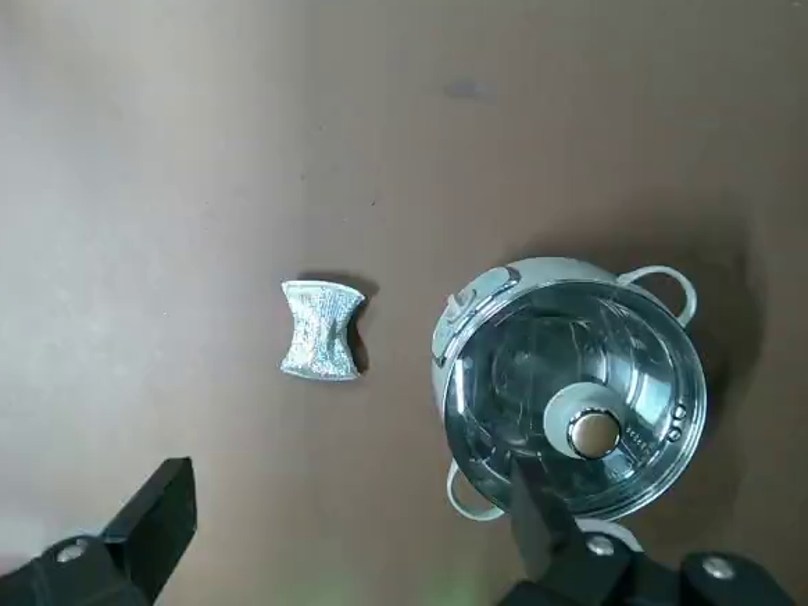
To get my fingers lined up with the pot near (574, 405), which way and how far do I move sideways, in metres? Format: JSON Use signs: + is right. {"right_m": 0.163}
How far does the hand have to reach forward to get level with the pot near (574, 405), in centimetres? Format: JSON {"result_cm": 28.3}
